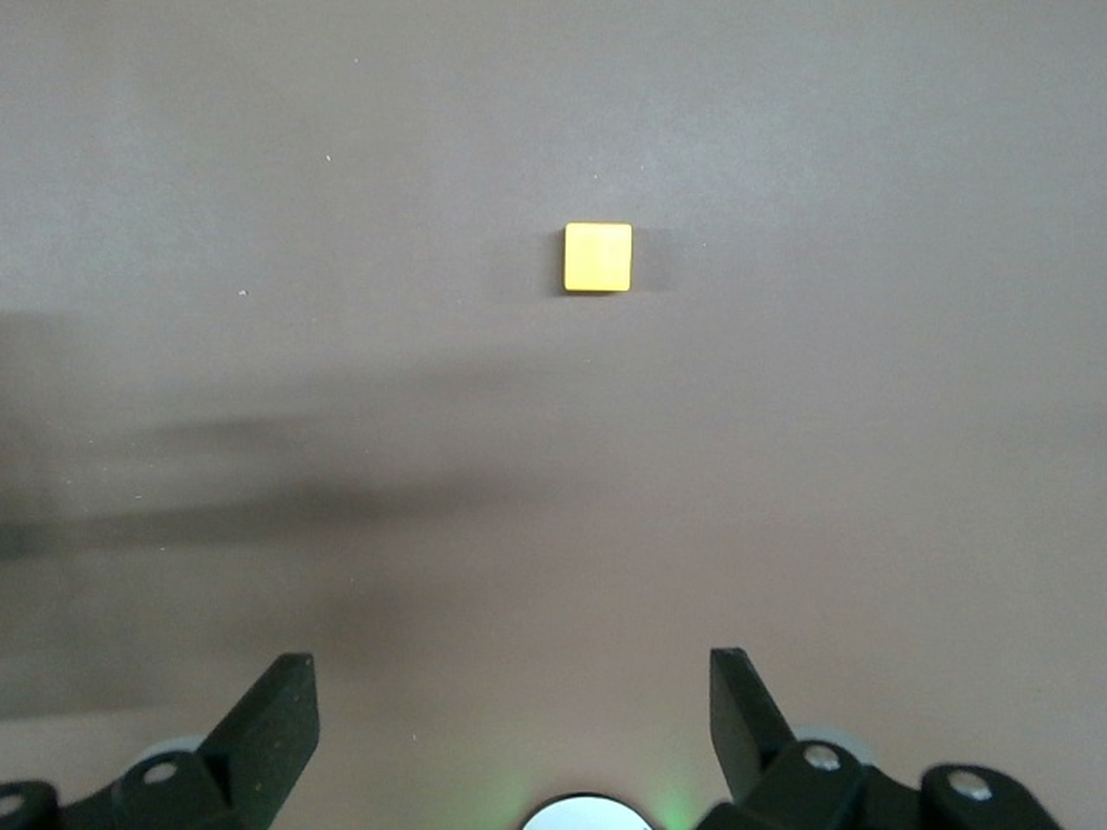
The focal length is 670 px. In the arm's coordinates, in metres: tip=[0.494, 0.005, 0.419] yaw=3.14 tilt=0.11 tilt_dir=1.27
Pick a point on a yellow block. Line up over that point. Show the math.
Yellow block: pixel (597, 258)
Where the gripper would land: (555, 378)
Offset right in the image ≈ 0.034 m
Offset up in the image ≈ 0.100 m
Image right, in the arm's axes = (cos(yaw), sin(yaw)) = (cos(3.14), sin(3.14)) = (-1.000, 0.002)
Image up, in the arm's axes = (-sin(yaw), cos(yaw)) = (-0.002, -1.000)
Move = offset right × image right + offset up × image up = 0.034 × (-1.000, 0.002) + 0.100 × (-0.002, -1.000) = (-0.034, -0.100) m
Target = tip + move = (0.494, 0.005) + (-0.034, -0.100) = (0.460, -0.095) m
Length of the move = √((-0.034)² + (-0.100)²) = 0.106 m
Lined up before moving (within 0.02 m)? 0.106 ≥ 0.02, so no
